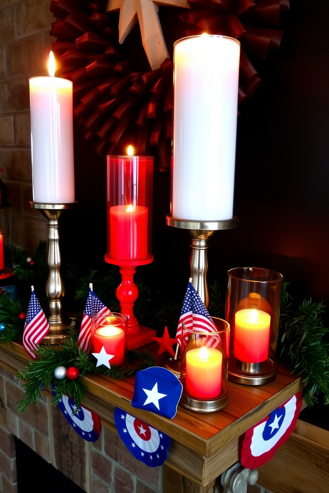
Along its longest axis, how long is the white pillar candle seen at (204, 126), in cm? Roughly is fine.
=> Roughly 23 cm.
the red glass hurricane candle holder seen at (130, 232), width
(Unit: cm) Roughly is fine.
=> 6 cm or so.
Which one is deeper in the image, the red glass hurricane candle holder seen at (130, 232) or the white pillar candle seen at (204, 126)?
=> The red glass hurricane candle holder, by depth.
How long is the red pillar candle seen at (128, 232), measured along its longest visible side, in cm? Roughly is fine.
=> Roughly 8 cm.
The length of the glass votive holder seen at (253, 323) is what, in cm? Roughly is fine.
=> It's 16 cm long.
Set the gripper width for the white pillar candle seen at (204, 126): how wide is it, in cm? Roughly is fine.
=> About 8 cm.
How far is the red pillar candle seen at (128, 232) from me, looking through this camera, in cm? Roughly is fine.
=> Roughly 87 cm.
